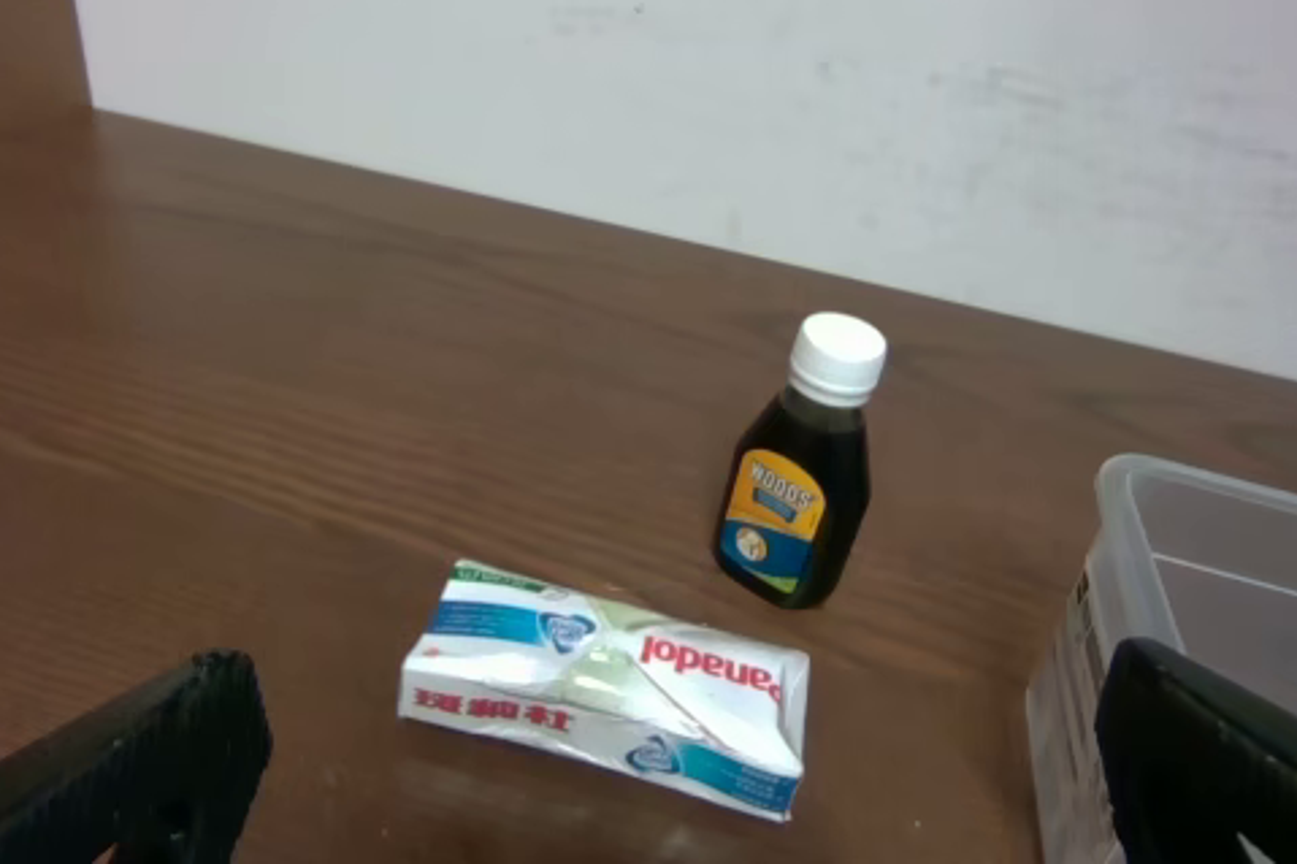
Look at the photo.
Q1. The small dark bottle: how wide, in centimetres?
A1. 4.6 cm

